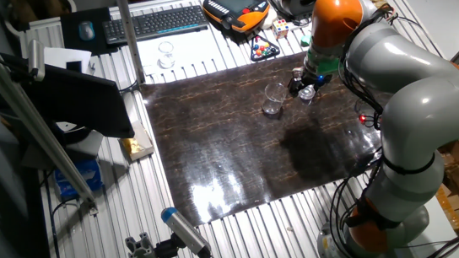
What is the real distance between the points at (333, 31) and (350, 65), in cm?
13.0
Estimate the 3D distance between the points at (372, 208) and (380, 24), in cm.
43.3
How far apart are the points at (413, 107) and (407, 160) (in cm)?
11.8
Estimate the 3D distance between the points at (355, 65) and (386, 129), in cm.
19.7
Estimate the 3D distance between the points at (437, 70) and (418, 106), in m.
0.13
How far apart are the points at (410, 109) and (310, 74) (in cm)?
52.4
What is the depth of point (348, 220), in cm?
99.7
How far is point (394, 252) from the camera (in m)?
0.96
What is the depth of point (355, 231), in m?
0.97
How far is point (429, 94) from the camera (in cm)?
70.6
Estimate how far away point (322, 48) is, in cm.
105.9
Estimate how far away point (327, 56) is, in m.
1.09
